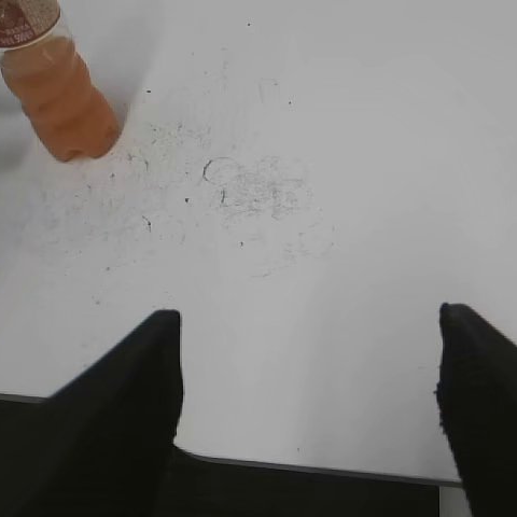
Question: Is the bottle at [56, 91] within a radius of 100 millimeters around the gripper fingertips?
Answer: nope

